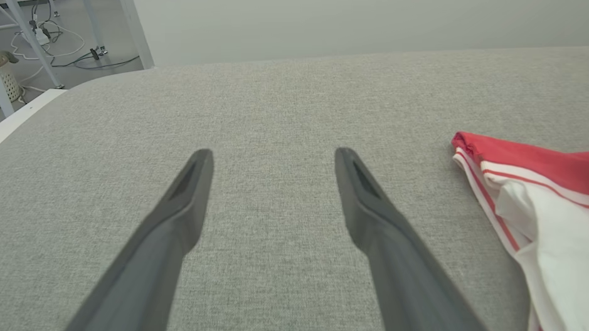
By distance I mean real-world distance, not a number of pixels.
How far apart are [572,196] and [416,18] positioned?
499 mm

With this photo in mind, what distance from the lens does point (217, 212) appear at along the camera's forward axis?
8.54 inches

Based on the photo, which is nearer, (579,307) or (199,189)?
(199,189)

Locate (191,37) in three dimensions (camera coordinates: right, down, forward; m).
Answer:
(-0.223, -0.281, 0.631)

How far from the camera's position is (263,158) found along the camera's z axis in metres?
0.252

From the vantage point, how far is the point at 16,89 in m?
1.118

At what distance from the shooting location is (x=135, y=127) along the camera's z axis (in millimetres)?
296

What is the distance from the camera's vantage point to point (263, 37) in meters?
0.626

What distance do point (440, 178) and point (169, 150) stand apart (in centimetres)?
22.1

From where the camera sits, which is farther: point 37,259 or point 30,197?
point 30,197

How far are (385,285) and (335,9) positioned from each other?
61.4 centimetres

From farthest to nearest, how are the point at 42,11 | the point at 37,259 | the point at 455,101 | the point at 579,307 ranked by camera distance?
1. the point at 42,11
2. the point at 455,101
3. the point at 37,259
4. the point at 579,307

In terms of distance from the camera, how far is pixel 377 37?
2.039 feet

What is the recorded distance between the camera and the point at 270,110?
30.4 centimetres

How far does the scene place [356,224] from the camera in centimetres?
8.7

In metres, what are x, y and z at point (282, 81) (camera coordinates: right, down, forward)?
(-0.013, -0.099, 0.352)

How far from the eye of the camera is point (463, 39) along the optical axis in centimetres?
62.1

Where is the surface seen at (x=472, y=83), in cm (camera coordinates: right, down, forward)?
(18.7, -8.7, 33.0)

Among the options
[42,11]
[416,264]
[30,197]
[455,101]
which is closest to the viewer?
[416,264]

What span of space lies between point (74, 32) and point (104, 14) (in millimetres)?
330

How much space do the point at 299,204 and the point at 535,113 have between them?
9.21 inches

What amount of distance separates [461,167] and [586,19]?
641mm

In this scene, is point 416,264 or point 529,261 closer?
point 416,264
